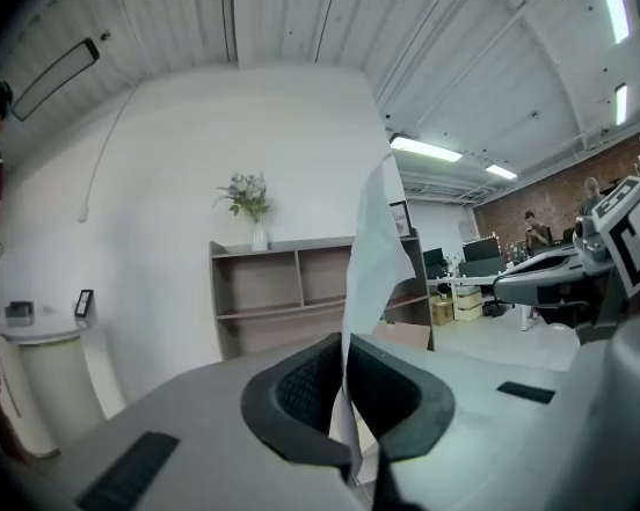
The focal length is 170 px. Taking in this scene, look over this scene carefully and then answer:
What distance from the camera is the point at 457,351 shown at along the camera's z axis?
154.1cm

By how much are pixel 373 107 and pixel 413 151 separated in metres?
1.095

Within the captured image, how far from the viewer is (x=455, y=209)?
4.217m

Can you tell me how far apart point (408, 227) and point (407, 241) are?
7.8cm

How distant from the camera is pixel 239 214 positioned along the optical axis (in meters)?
0.768

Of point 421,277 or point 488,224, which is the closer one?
point 421,277

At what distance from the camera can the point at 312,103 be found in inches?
36.94

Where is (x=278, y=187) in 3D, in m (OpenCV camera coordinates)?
(-0.205, -0.332, 0.818)

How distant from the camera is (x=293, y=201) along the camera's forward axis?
2.691 ft

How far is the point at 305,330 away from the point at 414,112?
2739mm

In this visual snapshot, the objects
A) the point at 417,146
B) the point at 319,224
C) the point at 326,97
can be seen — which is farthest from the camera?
the point at 417,146

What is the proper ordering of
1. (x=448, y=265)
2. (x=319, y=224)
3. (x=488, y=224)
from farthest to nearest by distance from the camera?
(x=488, y=224)
(x=448, y=265)
(x=319, y=224)

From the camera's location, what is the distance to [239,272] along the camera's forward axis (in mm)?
729

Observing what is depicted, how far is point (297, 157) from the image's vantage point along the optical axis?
0.858m

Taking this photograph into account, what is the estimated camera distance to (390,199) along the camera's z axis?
0.917 m

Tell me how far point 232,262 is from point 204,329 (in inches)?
12.67

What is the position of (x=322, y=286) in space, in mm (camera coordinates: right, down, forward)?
(12, 142, 786)

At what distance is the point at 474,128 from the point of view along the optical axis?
1.727 m

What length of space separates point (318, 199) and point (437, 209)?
4690 mm

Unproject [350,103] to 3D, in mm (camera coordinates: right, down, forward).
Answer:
(194, -1098, 1002)

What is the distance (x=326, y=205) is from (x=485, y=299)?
3767mm

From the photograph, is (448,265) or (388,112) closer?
(388,112)

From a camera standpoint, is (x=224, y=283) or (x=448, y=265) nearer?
(x=224, y=283)
